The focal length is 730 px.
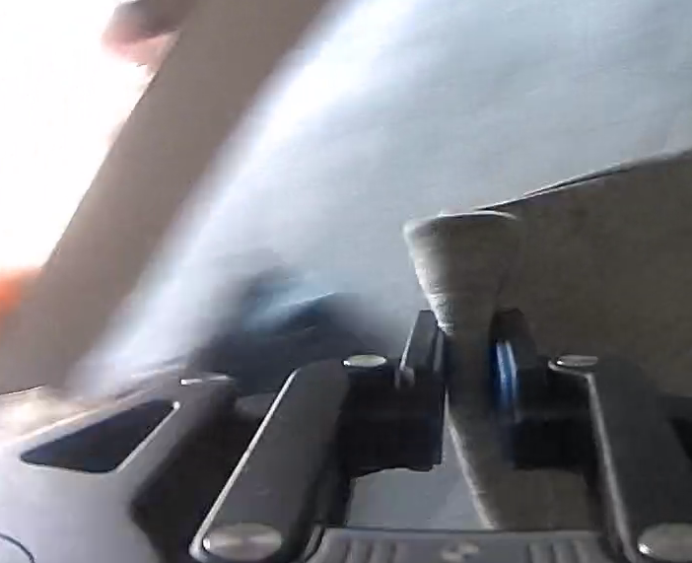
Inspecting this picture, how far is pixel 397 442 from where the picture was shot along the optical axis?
10.1 cm

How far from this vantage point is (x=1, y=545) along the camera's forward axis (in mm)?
61

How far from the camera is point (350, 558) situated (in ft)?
0.21

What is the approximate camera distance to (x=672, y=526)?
61mm
